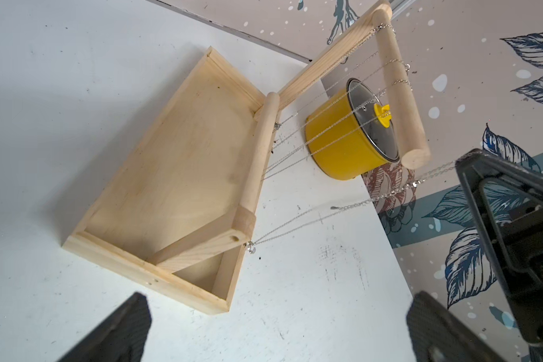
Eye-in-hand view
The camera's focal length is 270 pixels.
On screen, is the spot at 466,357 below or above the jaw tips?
Below.
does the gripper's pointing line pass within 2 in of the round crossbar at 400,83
No.
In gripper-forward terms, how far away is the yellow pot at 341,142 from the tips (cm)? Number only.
38.1
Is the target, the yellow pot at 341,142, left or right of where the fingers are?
right
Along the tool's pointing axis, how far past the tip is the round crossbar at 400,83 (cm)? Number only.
14.7
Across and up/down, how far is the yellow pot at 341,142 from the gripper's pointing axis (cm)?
right: 11.5, then down: 11.7
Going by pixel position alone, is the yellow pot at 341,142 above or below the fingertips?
Above.
